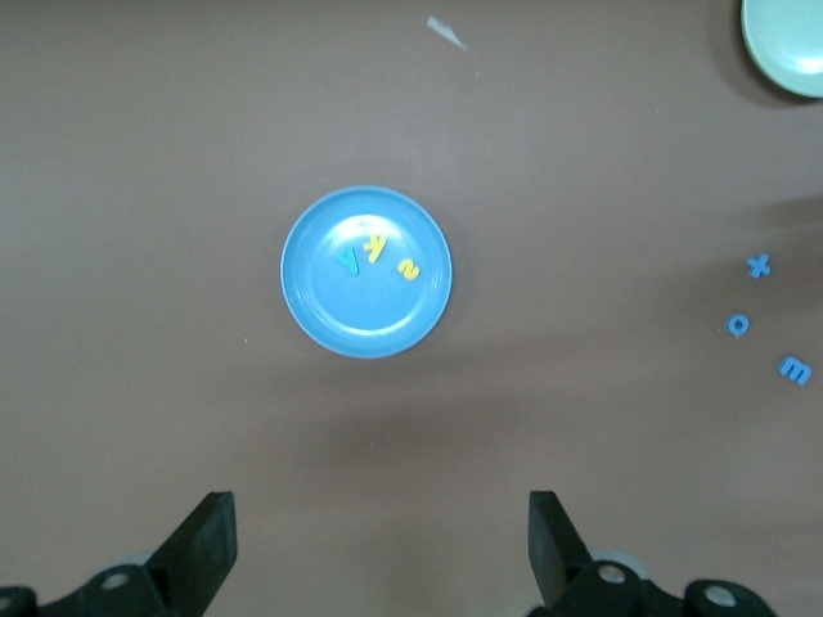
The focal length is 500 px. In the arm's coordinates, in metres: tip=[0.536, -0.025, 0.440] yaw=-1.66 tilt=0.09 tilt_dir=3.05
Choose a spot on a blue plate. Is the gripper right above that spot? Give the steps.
Blue plate: pixel (367, 260)
Where the gripper would land: (407, 303)
Gap right in the image ≈ -0.047 m
Gap up in the image ≈ 0.051 m
Image right, in the arm's axes = (cos(yaw), sin(yaw)) = (cos(-1.66), sin(-1.66)) = (-0.089, -0.996)
Image up, in the arm's axes = (-sin(yaw), cos(yaw)) = (0.996, -0.089)
Move = gap right * image right + gap up * image up = -0.047 * (-0.089, -0.996) + 0.051 * (0.996, -0.089) = (0.055, 0.042) m
Goal = tip + move = (0.536, -0.025) + (0.055, 0.042) = (0.591, 0.017) m
Distance to move = sqrt(0.055^2 + 0.042^2) = 0.069 m
Lined up (within 0.02 m)? 0.069 >= 0.02, so no
